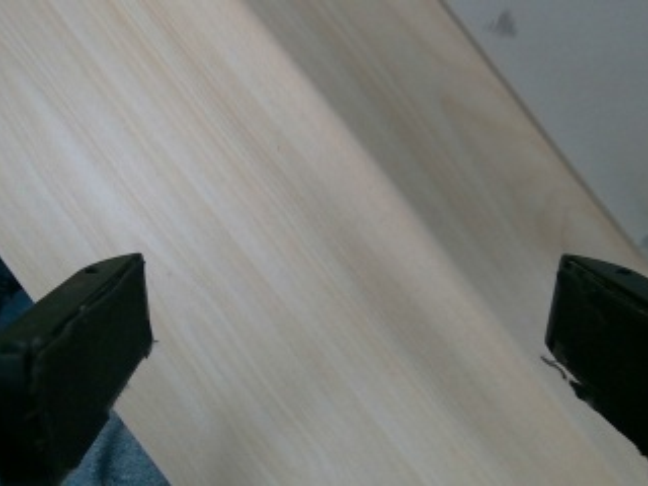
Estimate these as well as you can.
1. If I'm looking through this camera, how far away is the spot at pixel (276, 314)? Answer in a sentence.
Its depth is about 233 mm.
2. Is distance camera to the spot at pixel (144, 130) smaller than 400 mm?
Yes.
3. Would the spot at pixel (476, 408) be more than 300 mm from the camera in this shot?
No.
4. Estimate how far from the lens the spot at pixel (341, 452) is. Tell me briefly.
Around 233 mm.
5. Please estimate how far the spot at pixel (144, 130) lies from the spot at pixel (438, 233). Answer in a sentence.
My estimate is 167 mm.
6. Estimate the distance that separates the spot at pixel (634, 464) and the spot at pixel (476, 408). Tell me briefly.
Just about 88 mm.
